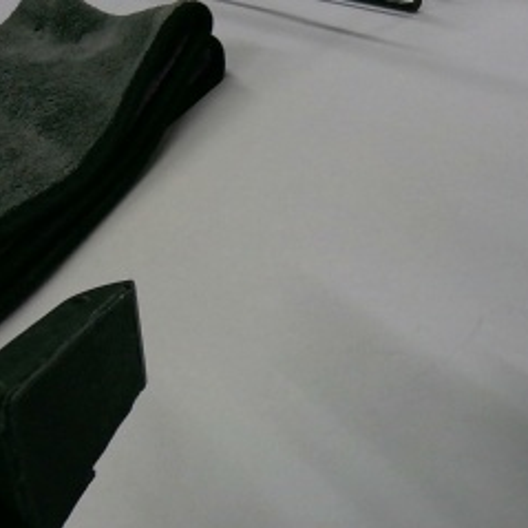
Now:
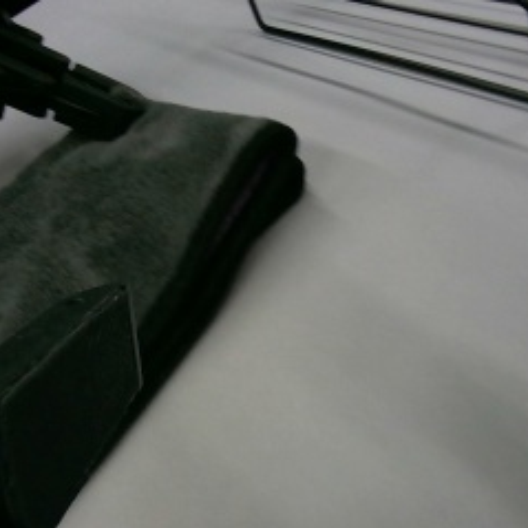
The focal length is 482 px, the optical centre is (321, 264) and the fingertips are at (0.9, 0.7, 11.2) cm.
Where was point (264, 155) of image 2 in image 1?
[185, 30]
